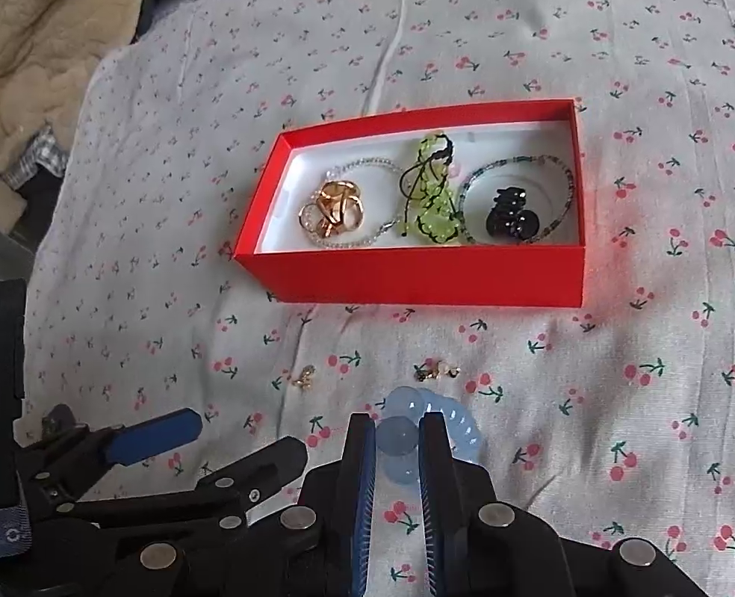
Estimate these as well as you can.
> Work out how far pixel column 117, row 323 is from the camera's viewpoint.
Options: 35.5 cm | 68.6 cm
35.5 cm
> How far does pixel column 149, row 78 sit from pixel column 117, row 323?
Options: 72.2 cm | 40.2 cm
40.2 cm
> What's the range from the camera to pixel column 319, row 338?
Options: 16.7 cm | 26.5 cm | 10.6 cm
26.5 cm
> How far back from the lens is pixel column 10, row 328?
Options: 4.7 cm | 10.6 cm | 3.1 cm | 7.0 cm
10.6 cm
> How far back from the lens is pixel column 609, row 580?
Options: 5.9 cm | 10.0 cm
5.9 cm
